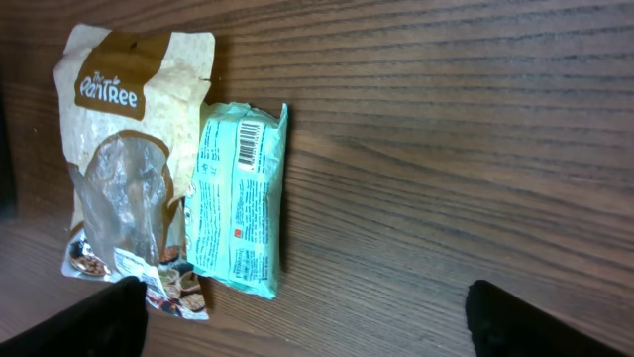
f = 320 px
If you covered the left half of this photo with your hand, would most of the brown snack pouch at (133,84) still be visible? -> no
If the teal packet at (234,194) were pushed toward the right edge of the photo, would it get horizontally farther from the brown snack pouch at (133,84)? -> yes
